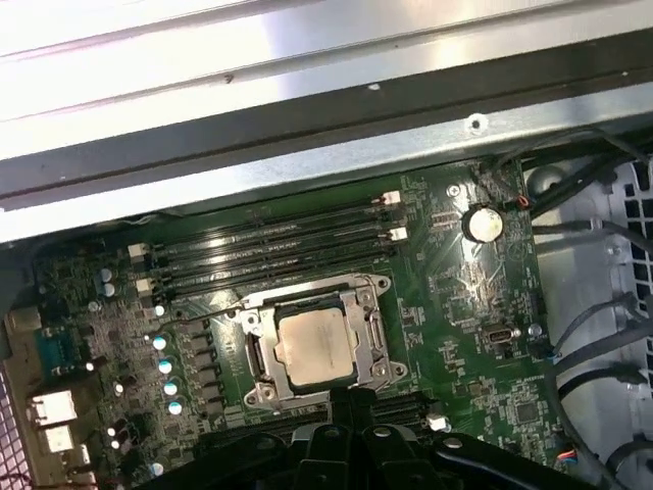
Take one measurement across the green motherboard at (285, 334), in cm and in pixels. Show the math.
True size ≈ 30.9 cm
Edge pixels: (41, 357), (543, 310)
Size in pixels = √((543 − 41)² + (357 − 310)²) = 504 px
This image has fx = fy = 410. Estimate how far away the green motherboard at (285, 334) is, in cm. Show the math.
Depth = focal length × true size ÷ size in pixels = 410 × 30.9 ÷ 504 = 25.1 cm
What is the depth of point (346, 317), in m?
0.245
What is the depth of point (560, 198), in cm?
25.6
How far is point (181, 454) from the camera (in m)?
0.258
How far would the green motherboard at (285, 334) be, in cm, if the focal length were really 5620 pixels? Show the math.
Depth = focal length × true size ÷ size in pixels = 5620 × 30.9 ÷ 504 = 344.6 cm
